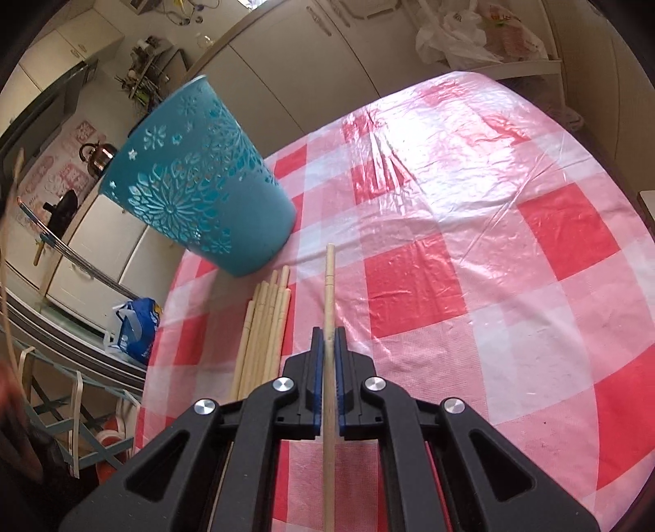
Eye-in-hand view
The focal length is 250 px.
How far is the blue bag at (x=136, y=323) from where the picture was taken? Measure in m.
0.617 m
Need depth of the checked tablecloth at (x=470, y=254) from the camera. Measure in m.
0.128 m
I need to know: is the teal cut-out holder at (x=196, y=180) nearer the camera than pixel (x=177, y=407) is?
Yes
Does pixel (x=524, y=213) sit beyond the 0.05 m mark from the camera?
Yes
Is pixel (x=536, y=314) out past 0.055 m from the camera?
Yes
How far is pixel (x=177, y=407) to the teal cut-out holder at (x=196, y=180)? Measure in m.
0.208 m
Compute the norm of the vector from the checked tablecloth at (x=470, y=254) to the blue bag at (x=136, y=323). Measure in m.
0.863 m
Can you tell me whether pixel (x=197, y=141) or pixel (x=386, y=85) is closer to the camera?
Pixel (x=197, y=141)
